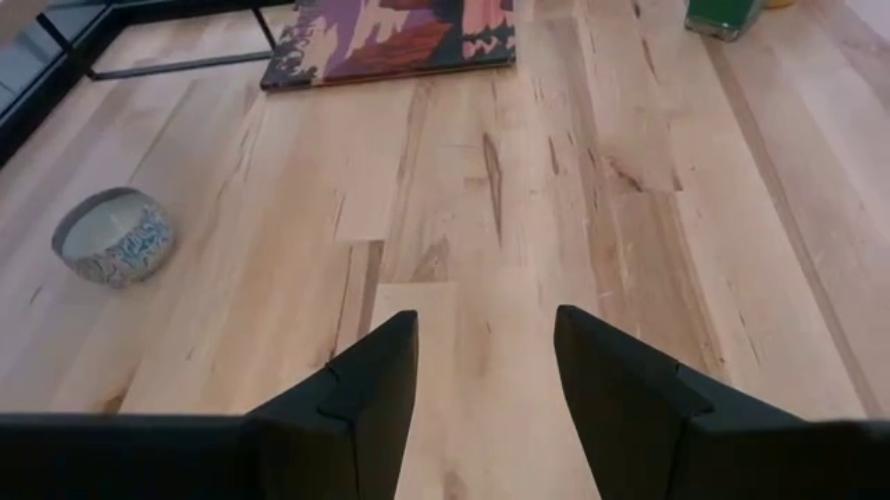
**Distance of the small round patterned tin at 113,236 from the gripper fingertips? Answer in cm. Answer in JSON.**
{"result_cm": 26.2}

